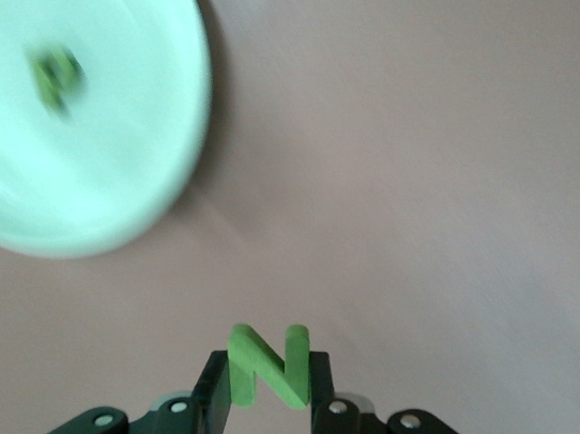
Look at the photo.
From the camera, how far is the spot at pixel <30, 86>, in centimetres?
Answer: 23.9 centimetres.
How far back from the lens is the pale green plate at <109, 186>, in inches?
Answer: Somewhere near 9.6 inches.
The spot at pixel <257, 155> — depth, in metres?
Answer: Around 0.241 metres.
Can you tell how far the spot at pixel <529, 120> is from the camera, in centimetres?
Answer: 22.2 centimetres.
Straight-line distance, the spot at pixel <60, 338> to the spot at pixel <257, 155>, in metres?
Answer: That's roughly 0.189 metres.
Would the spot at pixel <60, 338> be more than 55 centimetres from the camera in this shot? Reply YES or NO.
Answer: NO.
